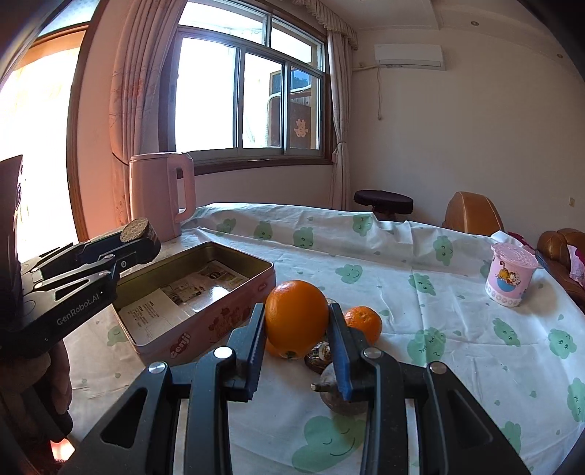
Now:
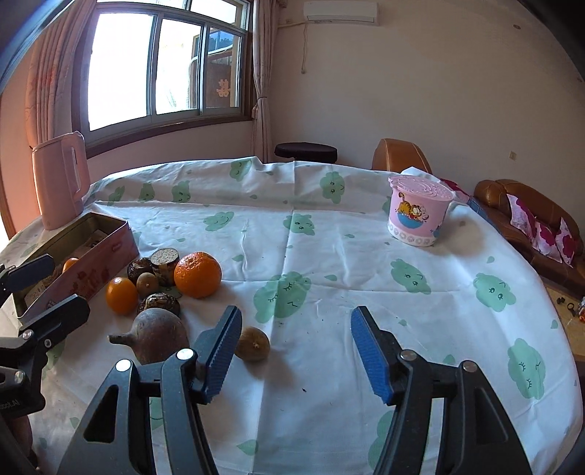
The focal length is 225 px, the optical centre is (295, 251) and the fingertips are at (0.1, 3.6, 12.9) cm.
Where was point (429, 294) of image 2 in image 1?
[519, 346]
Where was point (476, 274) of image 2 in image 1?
[550, 329]
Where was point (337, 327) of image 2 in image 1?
[467, 372]
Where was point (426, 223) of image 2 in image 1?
[518, 287]
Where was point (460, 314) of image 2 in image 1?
[539, 362]
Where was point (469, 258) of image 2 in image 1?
[546, 316]
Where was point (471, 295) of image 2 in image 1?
[546, 347]
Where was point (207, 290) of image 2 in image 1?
[372, 341]
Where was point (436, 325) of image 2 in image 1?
[525, 370]
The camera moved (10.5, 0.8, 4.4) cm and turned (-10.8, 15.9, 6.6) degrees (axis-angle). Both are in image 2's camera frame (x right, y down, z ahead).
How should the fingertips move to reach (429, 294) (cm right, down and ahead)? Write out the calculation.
In image 1: (519, 346)
Lens distortion: too large to triangulate
Depth by eye: about 21.5 cm
Right of the camera: about 14.9 cm
Down from the camera: about 4.7 cm
From the fingertips = (right, down, depth) - fingertips = (14.9, 4.7, 21.5) - (0.1, 3.6, 12.9) = (14.8, 1.1, 8.6) cm
Would closing now pinch that exact spot? no
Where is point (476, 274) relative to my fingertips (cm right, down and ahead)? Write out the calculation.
In image 1: (550, 329)
Lens distortion: too large to triangulate
Depth by eye: about 21.4 cm
Right of the camera: about 22.8 cm
Down from the camera: about 2.8 cm
From the fingertips = (right, down, depth) - fingertips = (22.8, 2.8, 21.4) - (0.1, 3.6, 12.9) = (22.7, -0.8, 8.5) cm
Would closing now pinch that exact spot? no
